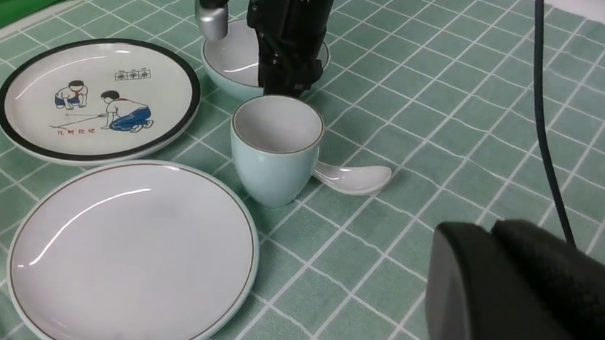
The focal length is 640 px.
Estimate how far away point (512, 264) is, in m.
0.099
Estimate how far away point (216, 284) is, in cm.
46.1
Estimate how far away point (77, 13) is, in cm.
76.7
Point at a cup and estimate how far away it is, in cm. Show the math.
Location: (277, 124)
Edge pixels: (261, 204), (283, 96)
Apparent size = √((283 − 261)² + (204 − 96)²) = 110 px
Real size ≈ 9.0 cm
Distance = focal length × real size / apparent size = 640 × 9.0 / 110 = 52.4 cm
